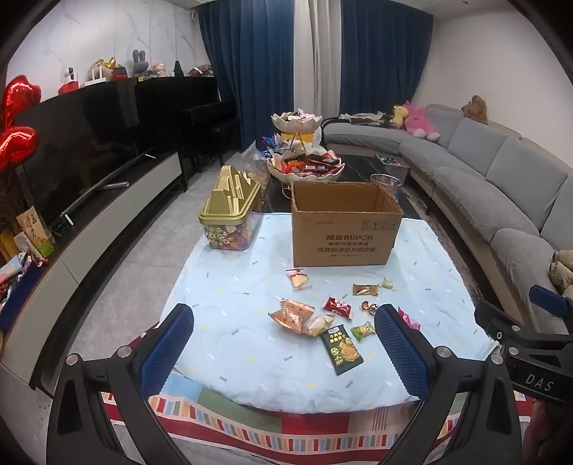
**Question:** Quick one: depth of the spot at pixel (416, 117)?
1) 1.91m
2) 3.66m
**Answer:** 1) 1.91m

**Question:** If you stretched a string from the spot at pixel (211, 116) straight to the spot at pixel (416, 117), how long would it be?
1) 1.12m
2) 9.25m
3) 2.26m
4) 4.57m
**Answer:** 3) 2.26m

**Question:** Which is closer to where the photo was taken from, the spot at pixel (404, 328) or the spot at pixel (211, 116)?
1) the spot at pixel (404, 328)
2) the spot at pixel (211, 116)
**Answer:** 1) the spot at pixel (404, 328)

